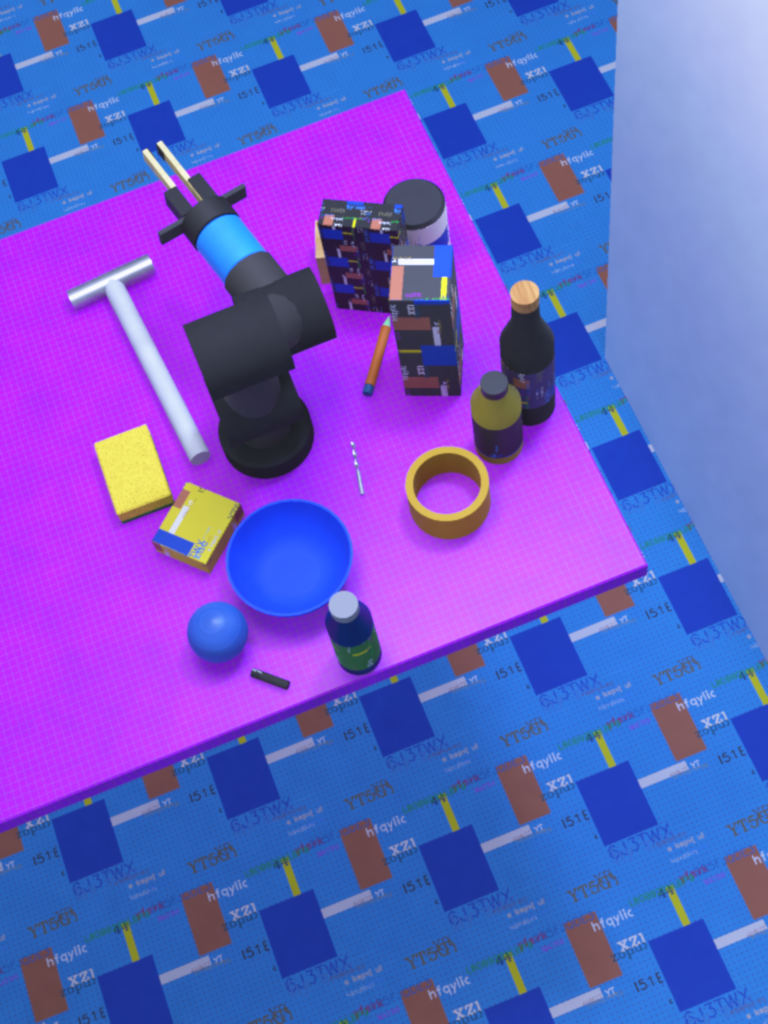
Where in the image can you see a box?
[360, 251]

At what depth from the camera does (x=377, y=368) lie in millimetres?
1904

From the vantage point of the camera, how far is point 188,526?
1.818 metres

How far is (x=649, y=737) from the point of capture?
2.606 metres

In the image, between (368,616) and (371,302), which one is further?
(371,302)

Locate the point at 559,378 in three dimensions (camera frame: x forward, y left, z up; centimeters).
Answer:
(291.6, -31.8, 24.2)

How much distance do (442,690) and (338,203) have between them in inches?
42.82

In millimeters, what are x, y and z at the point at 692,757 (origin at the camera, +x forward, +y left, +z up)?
(2584, -495, -394)

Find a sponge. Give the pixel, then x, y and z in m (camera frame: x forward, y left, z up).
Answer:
[134, 474], at (1.855, 0.287, 0.043)

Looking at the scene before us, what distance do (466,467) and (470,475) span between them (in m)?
0.016

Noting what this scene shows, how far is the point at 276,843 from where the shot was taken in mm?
2593

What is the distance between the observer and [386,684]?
2.693m

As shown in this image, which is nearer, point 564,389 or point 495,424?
point 495,424

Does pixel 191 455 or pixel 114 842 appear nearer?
pixel 191 455

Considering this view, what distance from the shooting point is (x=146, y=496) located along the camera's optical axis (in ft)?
6.040

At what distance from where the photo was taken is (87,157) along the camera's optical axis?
325.4cm

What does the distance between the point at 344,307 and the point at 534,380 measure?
30.0 cm

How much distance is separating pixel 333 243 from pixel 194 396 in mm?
255

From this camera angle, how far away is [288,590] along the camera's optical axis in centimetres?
179.7
